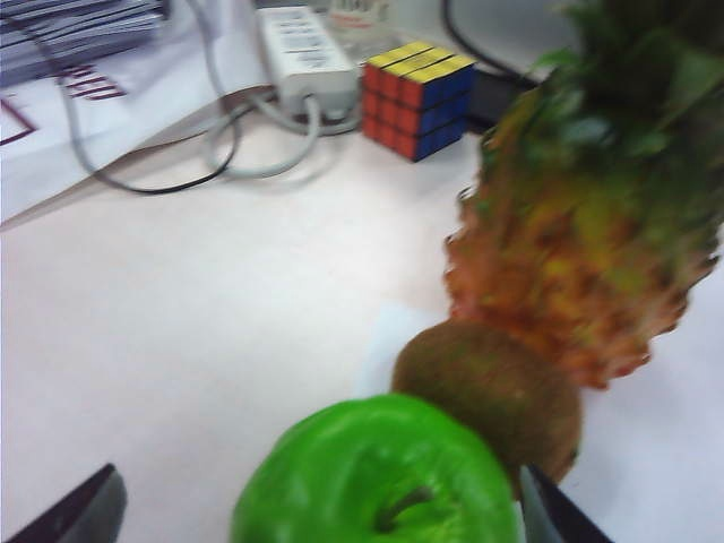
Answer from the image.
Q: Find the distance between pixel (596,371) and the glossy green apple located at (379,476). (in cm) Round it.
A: 11
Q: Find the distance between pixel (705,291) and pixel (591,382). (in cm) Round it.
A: 12
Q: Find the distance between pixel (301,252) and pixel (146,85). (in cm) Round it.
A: 20
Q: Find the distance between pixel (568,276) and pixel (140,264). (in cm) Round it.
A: 23
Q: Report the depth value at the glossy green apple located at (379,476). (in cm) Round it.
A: 13
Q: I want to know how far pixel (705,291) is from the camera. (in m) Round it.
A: 0.28
